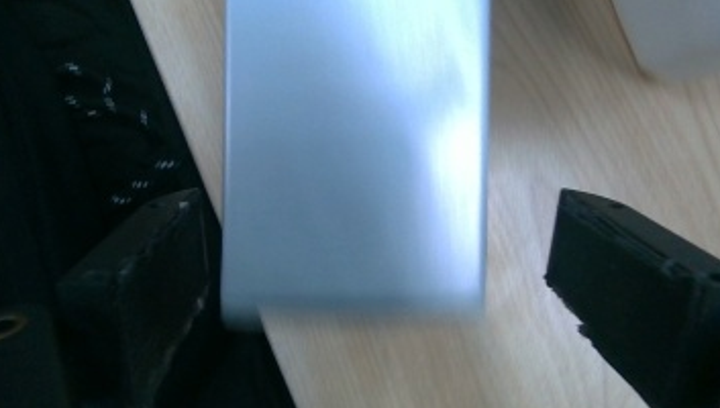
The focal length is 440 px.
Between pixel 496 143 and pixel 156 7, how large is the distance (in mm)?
126

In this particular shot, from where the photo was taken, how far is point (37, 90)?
180 millimetres

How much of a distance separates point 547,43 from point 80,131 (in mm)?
191

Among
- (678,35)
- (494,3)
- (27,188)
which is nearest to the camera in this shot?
(678,35)

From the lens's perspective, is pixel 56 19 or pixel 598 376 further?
pixel 56 19

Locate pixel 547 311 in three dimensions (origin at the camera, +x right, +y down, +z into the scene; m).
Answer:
(0.063, 0.036, 0.154)

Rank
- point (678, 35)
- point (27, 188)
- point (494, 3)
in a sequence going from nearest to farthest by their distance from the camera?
point (678, 35) → point (494, 3) → point (27, 188)

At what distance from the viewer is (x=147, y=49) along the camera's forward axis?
0.491 feet

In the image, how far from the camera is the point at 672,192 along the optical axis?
0.493 ft

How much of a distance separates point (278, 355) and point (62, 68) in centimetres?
15.4

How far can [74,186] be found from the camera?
0.185m

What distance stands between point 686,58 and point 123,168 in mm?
206

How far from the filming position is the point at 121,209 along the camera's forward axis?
0.192 m

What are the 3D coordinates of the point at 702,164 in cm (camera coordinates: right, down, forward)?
(11.2, -1.3, 15.0)

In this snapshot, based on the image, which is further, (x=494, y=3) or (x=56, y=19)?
(x=56, y=19)

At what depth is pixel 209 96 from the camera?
0.149m

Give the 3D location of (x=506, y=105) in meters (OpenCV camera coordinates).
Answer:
(0.049, -0.033, 0.149)

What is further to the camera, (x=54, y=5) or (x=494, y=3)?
(x=54, y=5)

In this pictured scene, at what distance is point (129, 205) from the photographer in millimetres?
192

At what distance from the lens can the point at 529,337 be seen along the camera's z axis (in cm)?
15.4

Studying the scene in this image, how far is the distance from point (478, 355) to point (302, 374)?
61mm

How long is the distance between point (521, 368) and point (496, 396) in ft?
0.042

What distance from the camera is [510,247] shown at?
5.97 inches
